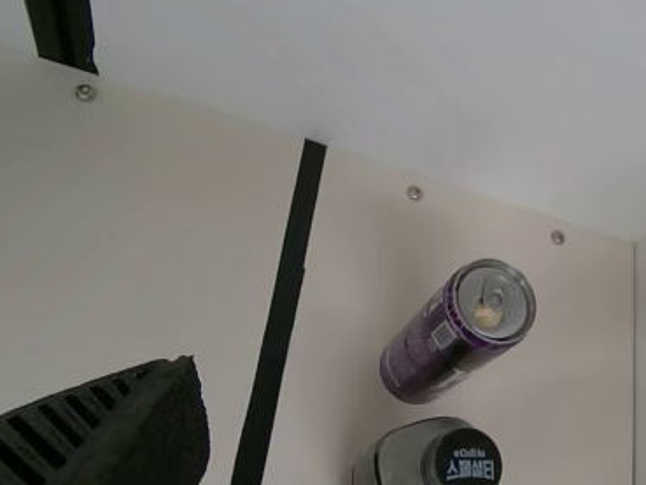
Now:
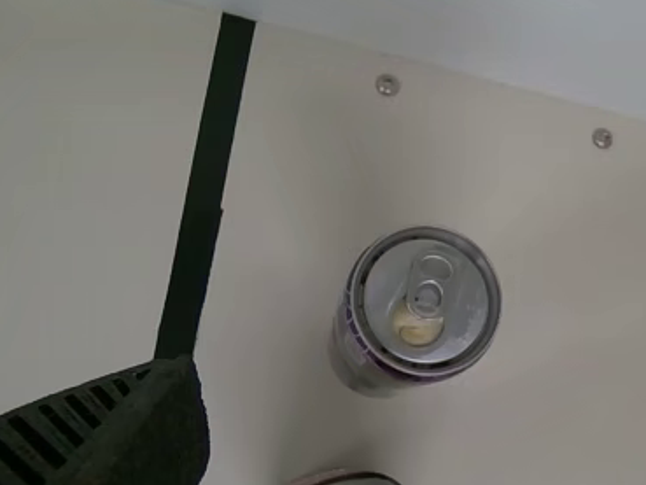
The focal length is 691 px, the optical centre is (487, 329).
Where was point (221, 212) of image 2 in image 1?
[303, 271]
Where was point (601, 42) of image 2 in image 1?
[563, 172]
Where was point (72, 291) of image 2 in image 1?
[200, 319]
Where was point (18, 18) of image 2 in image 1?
[168, 134]
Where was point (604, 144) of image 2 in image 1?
[559, 241]
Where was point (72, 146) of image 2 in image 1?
[202, 220]
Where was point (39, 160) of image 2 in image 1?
[179, 228]
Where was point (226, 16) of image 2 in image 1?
[307, 141]
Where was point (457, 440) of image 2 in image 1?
hidden
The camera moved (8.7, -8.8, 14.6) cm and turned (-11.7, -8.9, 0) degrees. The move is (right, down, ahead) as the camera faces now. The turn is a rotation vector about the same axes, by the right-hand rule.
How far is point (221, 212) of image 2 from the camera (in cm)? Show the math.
Match in image 1: (303, 271)
Lens distortion: small
With the camera's turn undone = (303, 271) rotated by (11.7, 8.9, 0) degrees = (410, 128)
Disparity in x = 410 - 221 = 189 px
Pixels from centre = 410 - 487 = -77 px
Depth = (focal length * move right - pixels from centre * move ahead) / disparity = (691 * 8.7 - (-77) * 14.6) / 189 = (6011.7 - (-1124.2)) / 189 = 7135.9 / 189 = 37.8 cm
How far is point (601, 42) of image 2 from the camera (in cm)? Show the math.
Match in image 1: (563, 172)
Lens distortion: small
With the camera's turn undone = (563, 172) rotated by (11.7, 8.9, 0) degrees = (685, 6)
Disparity in x = 685 - 601 = 84 px
Pixels from centre = 685 - 487 = 198 px
Depth = (focal length * move right - pixels from centre * move ahead) / disparity = (691 * 8.7 - 198 * 14.6) / 84 = (6011.7 - 2890.8) / 84 = 3120.9 / 84 = 37.2 cm
